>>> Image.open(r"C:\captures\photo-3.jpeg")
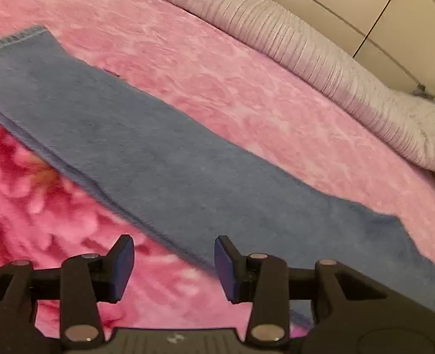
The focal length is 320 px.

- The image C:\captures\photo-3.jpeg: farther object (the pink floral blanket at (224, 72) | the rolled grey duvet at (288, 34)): The rolled grey duvet
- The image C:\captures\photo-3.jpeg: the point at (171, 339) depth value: 61 mm
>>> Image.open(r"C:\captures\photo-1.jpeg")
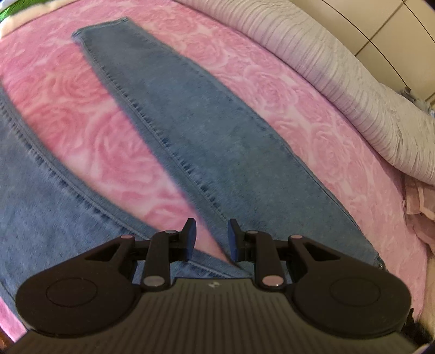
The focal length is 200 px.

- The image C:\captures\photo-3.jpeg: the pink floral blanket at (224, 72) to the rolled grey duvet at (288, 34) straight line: 371 mm
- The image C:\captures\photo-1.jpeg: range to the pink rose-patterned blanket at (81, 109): 221 mm
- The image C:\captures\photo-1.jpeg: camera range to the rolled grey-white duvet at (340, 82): 441 mm
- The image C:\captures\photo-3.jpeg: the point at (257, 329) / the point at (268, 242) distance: 248 mm
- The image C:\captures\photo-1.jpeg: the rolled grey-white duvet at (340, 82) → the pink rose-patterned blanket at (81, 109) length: 581 mm
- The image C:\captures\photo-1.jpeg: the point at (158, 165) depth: 236 mm
